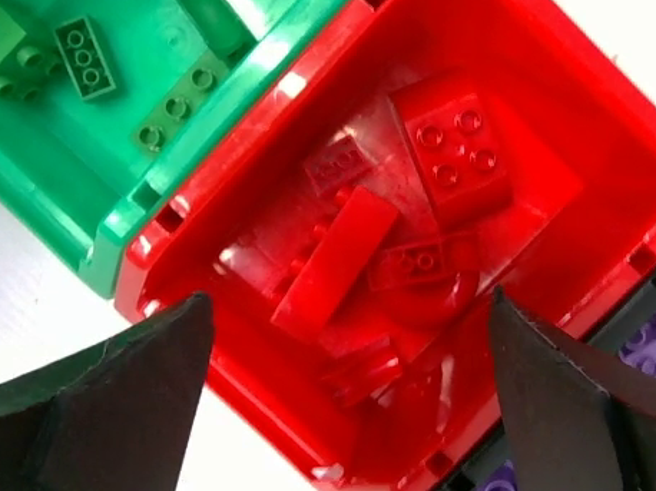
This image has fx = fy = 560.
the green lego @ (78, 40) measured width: 1.6 cm.
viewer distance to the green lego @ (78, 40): 23.1 cm.
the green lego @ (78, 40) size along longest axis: 3.1 cm.
